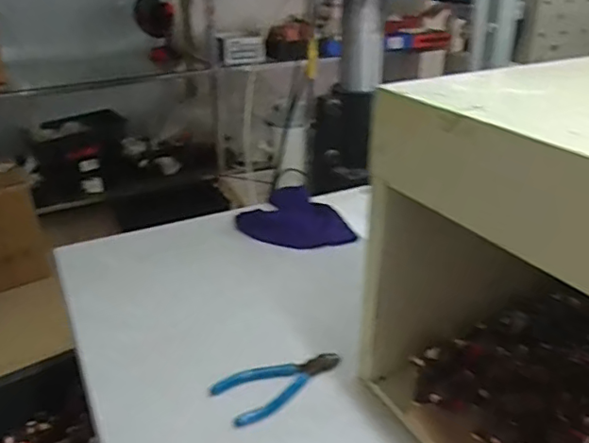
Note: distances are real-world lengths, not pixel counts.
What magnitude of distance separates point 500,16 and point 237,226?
0.473m

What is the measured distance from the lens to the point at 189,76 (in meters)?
2.603

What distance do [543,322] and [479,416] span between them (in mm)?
126

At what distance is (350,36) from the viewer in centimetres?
100.5

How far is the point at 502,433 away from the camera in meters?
0.446

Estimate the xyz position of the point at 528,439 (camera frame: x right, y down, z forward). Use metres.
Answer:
(0.183, 0.171, 0.437)

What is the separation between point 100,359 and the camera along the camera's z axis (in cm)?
54.1

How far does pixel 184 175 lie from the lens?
244.2cm

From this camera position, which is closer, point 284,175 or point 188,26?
point 284,175

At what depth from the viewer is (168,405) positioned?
499 mm

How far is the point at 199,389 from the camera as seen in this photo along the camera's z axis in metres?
0.517

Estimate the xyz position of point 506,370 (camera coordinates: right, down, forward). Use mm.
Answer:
(182, 128, 479)

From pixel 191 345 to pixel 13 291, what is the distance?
4.548ft

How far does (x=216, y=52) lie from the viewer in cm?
239.3

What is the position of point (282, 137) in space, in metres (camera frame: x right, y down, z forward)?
(-0.022, -0.156, 1.034)

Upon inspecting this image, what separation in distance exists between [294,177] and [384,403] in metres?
0.614

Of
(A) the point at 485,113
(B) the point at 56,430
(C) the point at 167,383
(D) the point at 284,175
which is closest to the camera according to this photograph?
(A) the point at 485,113

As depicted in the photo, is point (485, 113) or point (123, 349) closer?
point (485, 113)

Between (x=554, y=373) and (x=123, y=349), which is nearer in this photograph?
(x=554, y=373)

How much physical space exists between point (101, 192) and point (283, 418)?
1.982 meters

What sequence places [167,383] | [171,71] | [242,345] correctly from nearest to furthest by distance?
[167,383] < [242,345] < [171,71]

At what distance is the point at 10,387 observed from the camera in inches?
27.68

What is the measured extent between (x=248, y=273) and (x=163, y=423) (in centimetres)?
25.5
